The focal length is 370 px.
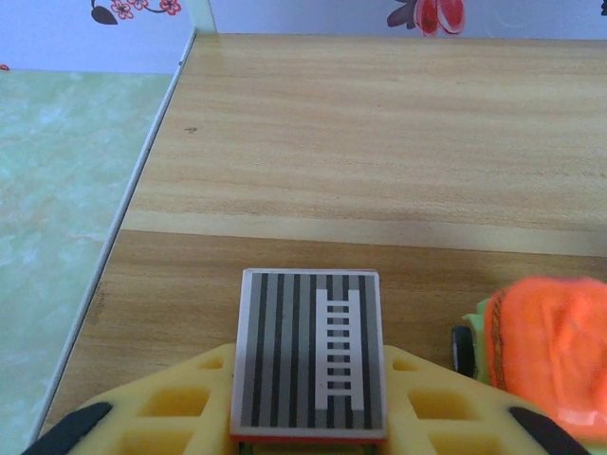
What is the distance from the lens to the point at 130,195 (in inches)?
5.40

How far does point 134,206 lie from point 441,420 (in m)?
0.12

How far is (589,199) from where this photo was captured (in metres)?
0.13

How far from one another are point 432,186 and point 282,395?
0.10 metres

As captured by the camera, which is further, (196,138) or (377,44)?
(377,44)

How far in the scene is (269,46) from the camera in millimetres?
182

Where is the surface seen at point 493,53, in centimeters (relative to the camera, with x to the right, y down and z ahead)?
(8.9, -8.2, 17.4)

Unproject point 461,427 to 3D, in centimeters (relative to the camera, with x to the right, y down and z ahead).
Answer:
(2.5, 3.1, 5.8)

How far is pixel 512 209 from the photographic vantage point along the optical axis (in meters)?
0.13

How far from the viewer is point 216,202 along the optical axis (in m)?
0.13

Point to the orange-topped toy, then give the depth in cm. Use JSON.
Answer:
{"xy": [550, 351], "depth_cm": 7.3}

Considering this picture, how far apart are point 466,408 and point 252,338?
0.126 ft

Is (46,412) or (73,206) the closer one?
(46,412)

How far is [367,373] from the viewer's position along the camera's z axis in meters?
0.06

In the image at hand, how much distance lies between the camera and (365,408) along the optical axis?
0.06m

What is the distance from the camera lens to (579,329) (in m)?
0.07

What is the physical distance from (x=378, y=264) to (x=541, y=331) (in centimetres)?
5.2

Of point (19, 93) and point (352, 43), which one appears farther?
point (19, 93)
